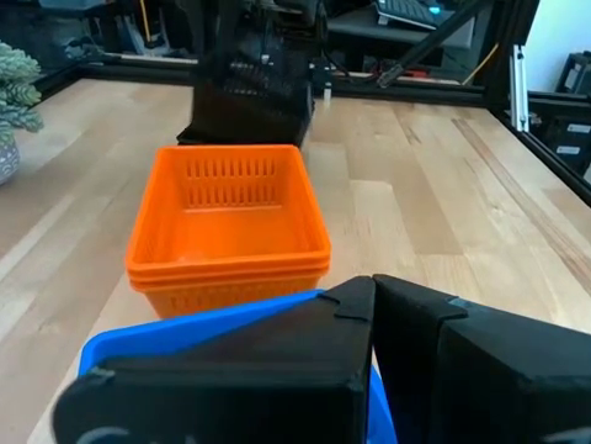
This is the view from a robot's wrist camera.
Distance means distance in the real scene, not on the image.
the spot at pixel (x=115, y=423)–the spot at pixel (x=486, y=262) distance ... 14.5 inches
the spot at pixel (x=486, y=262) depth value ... 13.9 inches
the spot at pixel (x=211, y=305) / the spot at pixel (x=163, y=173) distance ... 5.5 inches
